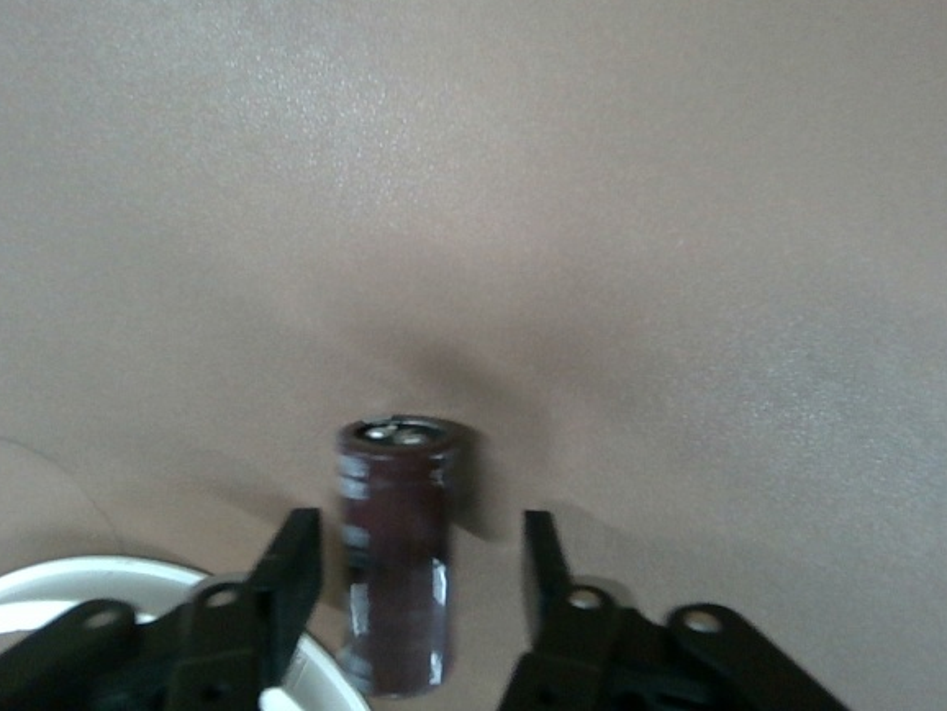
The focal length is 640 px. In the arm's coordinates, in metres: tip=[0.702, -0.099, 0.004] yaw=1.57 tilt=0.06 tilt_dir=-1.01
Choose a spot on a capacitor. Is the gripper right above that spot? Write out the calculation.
Capacitor: at (397, 613)
Spot straight below the gripper: (419, 564)
Error right in the image ≈ -0.004 m
Error up in the image ≈ -0.004 m
Image right, in the arm's axes = (cos(yaw), sin(yaw)) = (cos(1.57), sin(1.57)) = (0.001, 1.000)
Image up, in the arm's axes = (-sin(yaw), cos(yaw)) = (-1.000, 0.001)
Move = error right * image right + error up * image up = -0.004 * (0.001, 1.000) + (-0.004) * (-1.000, 0.001) = (0.004, -0.004) m
Target = tip + move = (0.702, -0.099) + (0.004, -0.004) = (0.706, -0.103) m
Distance to move = sqrt(0.004^2 + (-0.004)^2) = 0.006 m
Lined up (within 0.02 m)? 0.006 < 0.02, so yes
